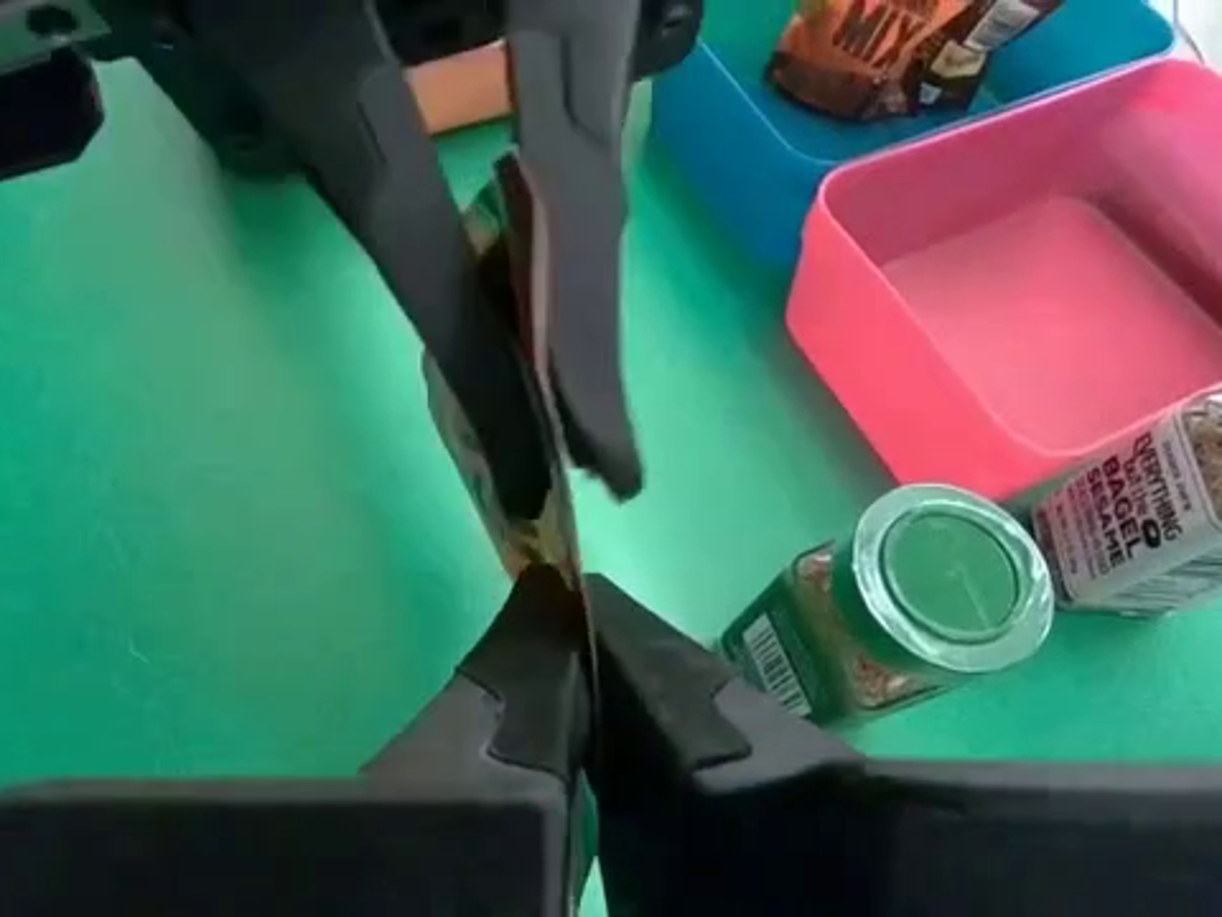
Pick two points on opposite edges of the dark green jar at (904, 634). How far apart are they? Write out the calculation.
True span ~ 3.8 cm
Edges: (839, 544), (943, 688)
Span in the image = sqrt((943 - 839)**2 + (688 - 544)**2) = 178 px
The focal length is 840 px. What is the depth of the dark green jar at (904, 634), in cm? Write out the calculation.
Depth = focal length * true span / span in the image = 840 * 3.8 / 178 = 17.9 cm
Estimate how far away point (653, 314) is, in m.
0.35
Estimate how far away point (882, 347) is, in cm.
28.9
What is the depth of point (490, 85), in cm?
36.8
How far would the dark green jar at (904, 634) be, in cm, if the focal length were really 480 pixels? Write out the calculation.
Depth = focal length * true span / span in the image = 480 * 3.8 / 178 = 10.2 cm
